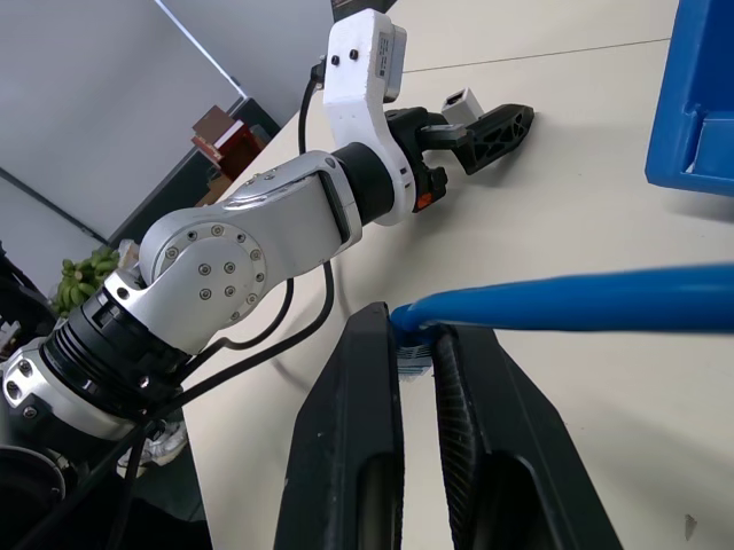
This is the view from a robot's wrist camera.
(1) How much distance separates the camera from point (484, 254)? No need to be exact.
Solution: Somewhere near 0.26 m.
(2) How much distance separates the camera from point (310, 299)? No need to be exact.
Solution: Somewhere near 0.35 m.
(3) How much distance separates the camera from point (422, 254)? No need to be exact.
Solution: Somewhere near 0.29 m.
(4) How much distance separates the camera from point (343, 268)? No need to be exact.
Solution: Somewhere near 0.34 m.
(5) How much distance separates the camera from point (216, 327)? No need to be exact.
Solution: Somewhere near 0.23 m.
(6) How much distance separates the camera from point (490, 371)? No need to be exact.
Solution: Somewhere near 0.07 m.
